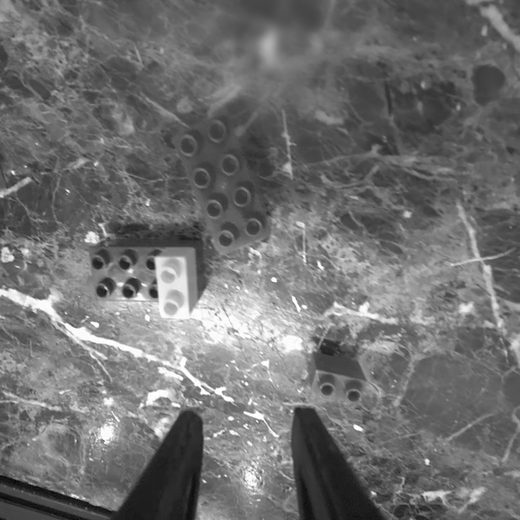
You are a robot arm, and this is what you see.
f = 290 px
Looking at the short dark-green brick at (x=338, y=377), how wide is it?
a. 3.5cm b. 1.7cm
a
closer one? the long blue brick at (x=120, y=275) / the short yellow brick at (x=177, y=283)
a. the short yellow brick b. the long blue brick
a
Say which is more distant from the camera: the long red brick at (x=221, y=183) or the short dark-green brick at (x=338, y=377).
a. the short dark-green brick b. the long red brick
a
